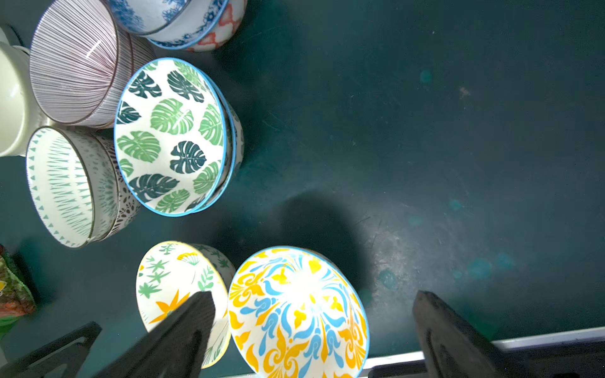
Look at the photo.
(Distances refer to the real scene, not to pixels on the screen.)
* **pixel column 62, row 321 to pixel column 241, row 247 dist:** 39.4 cm
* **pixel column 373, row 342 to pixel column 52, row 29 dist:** 43.4 cm
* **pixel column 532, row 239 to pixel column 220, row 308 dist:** 30.6 cm
